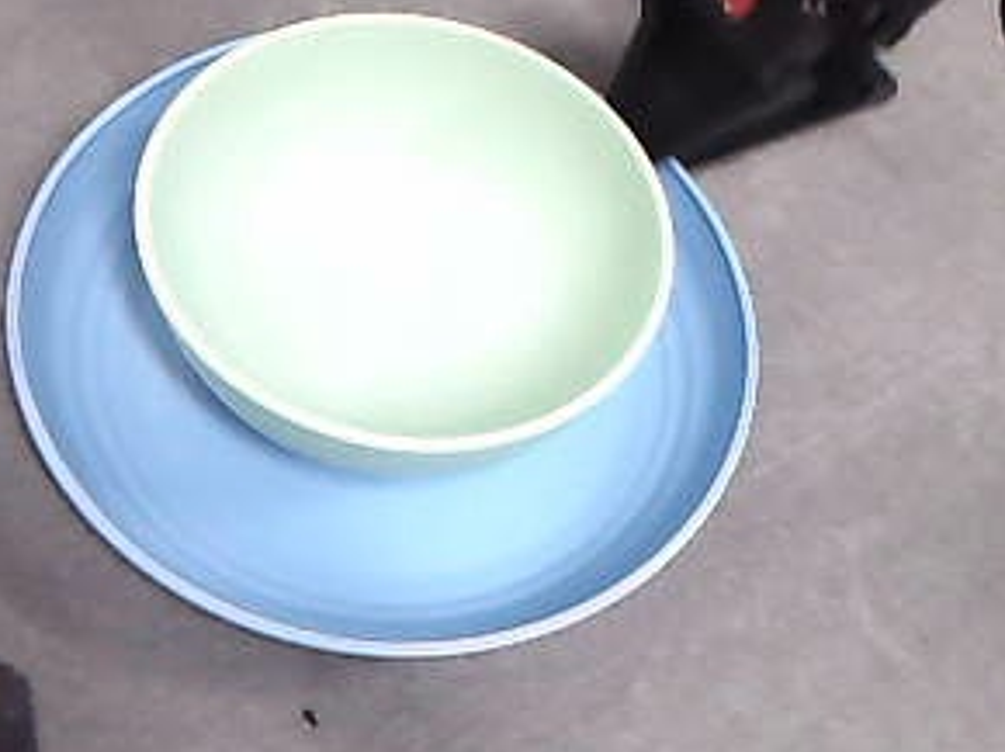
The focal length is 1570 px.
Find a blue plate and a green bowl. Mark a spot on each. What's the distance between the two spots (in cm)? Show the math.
Blue plate: pixel (483, 556), depth: about 41.3 cm
Green bowl: pixel (407, 233), depth: about 46.1 cm
Offset in the image plane: about 9.2 cm
Depth offset = 46.1 - 41.3 = 4.8 cm
Distance = sqrt(offset in the image plane^2 + depth offset^2) = sqrt(9.2^2 + 4.8^2) = 10.4 cm
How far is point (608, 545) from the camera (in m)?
0.417
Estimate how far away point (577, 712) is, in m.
0.403
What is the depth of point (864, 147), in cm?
52.8
